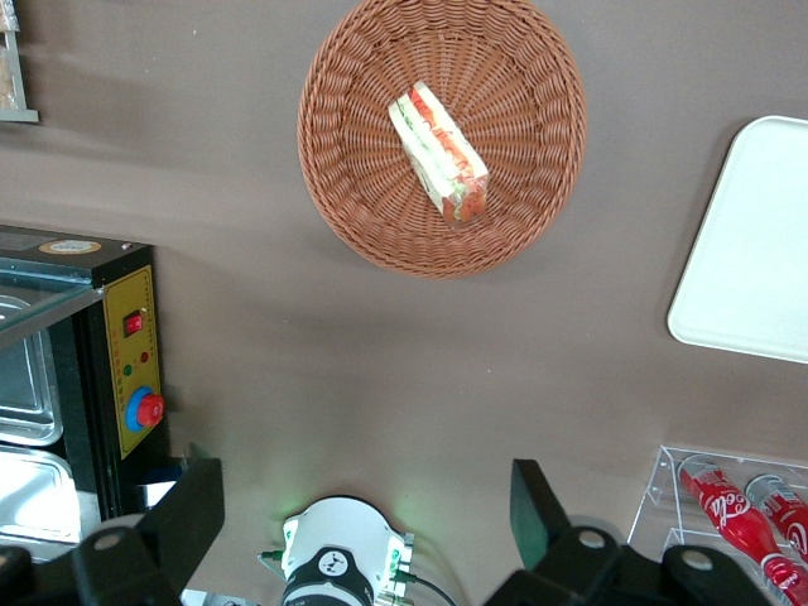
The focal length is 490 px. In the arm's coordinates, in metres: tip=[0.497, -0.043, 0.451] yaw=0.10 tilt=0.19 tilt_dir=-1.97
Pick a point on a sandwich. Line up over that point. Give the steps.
Sandwich: at (438, 150)
Going straight down, the gripper lands at: (427, 234)
Error right in the image ≈ 0.013 m
Error up in the image ≈ 0.094 m
Image right, in the arm's axes = (cos(yaw), sin(yaw)) = (cos(0.10), sin(0.10)) = (0.995, 0.100)
Image up, in the arm's axes = (-sin(yaw), cos(yaw)) = (-0.100, 0.995)
Move = error right × image right + error up × image up = 0.013 × (0.995, 0.100) + 0.094 × (-0.100, 0.995) = (0.004, 0.095) m
Goal = tip + move = (0.497, -0.043) + (0.004, 0.095) = (0.501, 0.052) m
Length of the move = √(0.004² + 0.095²) = 0.095 m
Lined up to begin with (within 0.02 m)? 0.095 ≥ 0.02, so no
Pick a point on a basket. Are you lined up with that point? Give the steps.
Basket: at (342, 190)
Going straight down, the gripper lands at: (427, 234)
Error right in the image ≈ -0.095 m
Error up in the image ≈ 0.052 m
Image right, in the arm's axes = (cos(yaw), sin(yaw)) = (cos(0.10), sin(0.10)) = (0.995, 0.100)
Image up, in the arm's axes = (-sin(yaw), cos(yaw)) = (-0.100, 0.995)
Move = error right × image right + error up × image up = -0.095 × (0.995, 0.100) + 0.052 × (-0.100, 0.995) = (-0.100, 0.042) m
Goal = tip + move = (0.497, -0.043) + (-0.100, 0.042) = (0.397, -0.001) m
Length of the move = √((-0.100)² + 0.042²) = 0.108 m
Lined up (within 0.02 m)? 0.108 ≥ 0.02, so no
